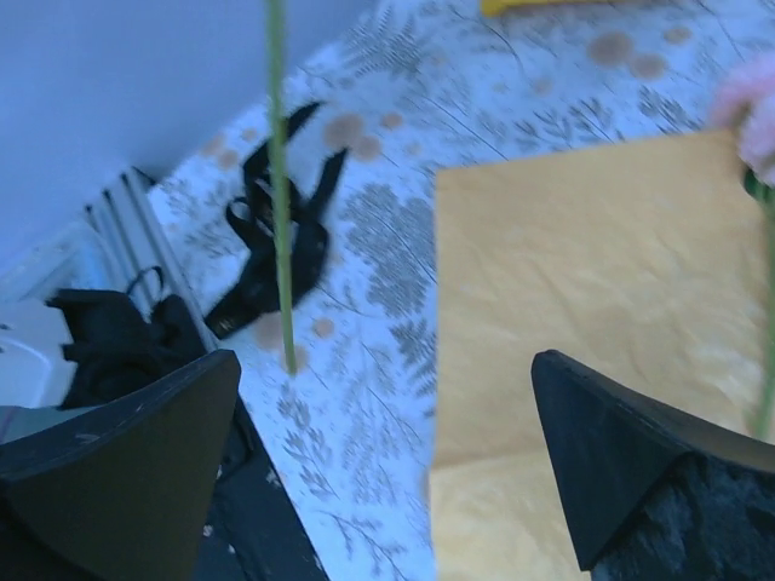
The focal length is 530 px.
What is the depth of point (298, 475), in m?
0.435
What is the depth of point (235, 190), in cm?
56.8
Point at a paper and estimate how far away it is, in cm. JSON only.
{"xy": [602, 241], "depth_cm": 41.4}
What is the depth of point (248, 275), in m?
0.513
